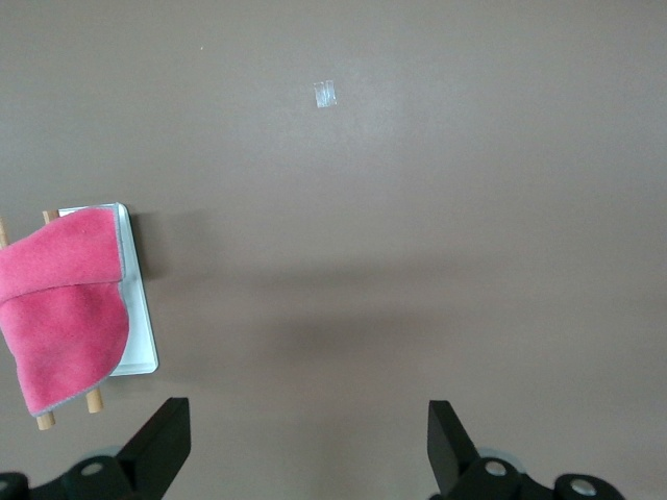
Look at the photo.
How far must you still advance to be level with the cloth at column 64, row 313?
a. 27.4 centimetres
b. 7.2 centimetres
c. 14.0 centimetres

a. 27.4 centimetres

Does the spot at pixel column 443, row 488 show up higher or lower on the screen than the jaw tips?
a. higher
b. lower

b. lower

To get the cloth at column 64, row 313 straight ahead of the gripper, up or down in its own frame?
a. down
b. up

a. down

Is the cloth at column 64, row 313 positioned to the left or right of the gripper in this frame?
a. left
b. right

a. left

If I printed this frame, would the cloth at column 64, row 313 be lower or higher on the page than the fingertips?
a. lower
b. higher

b. higher

